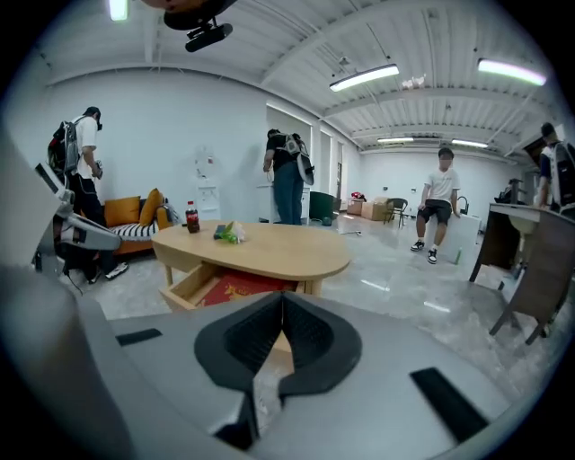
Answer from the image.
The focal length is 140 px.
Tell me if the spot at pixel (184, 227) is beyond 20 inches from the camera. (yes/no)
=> yes
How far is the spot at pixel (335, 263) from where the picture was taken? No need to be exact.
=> Close to 14 inches.
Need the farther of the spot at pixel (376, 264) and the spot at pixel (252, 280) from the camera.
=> Looks like the spot at pixel (376, 264).
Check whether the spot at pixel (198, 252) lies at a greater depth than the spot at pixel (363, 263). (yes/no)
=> no
